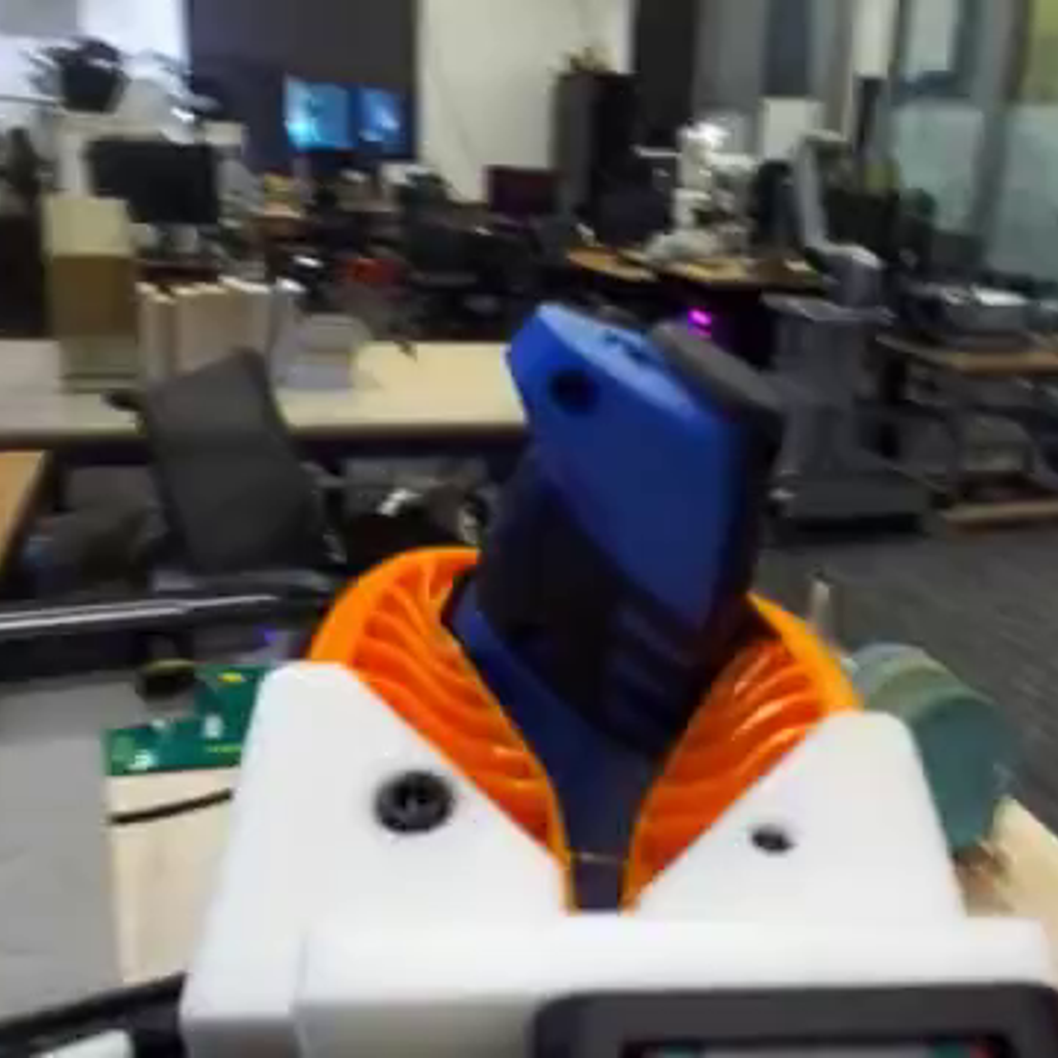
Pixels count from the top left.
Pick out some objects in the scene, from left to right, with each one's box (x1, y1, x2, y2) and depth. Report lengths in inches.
- black computer monitor: [88, 138, 220, 226]; 205.4 in
- green circuit board: [103, 664, 270, 776]; 32.8 in
- black office chair: [120, 356, 470, 579]; 67.5 in
- black computer monitor: [282, 76, 356, 153]; 250.4 in
- black computer monitor: [356, 88, 409, 159]; 254.8 in
- black office chair: [400, 215, 479, 338]; 240.3 in
- black computer monitor: [485, 165, 558, 220]; 263.4 in
- black office chair: [529, 215, 588, 300]; 240.4 in
- wooden desk: [564, 247, 655, 285]; 222.0 in
- wooden desk: [658, 256, 826, 294]; 191.0 in

